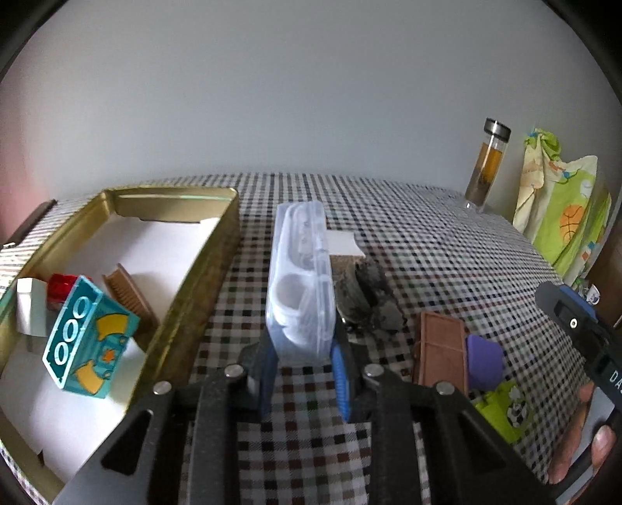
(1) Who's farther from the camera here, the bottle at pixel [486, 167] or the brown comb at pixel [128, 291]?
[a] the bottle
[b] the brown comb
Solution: [a] the bottle
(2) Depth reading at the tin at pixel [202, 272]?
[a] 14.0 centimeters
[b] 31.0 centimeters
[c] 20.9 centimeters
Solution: [a] 14.0 centimeters
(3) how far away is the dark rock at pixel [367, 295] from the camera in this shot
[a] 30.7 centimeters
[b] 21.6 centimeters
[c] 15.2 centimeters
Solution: [c] 15.2 centimeters
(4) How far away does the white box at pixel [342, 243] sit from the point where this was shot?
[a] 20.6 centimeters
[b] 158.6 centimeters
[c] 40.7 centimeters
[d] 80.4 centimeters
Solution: [a] 20.6 centimeters
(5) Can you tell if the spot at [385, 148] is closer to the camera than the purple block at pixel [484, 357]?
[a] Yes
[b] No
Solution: [b] No
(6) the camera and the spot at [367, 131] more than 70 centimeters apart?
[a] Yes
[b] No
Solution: [b] No
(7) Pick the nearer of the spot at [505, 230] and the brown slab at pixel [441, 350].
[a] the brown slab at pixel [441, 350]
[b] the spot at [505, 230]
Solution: [a] the brown slab at pixel [441, 350]
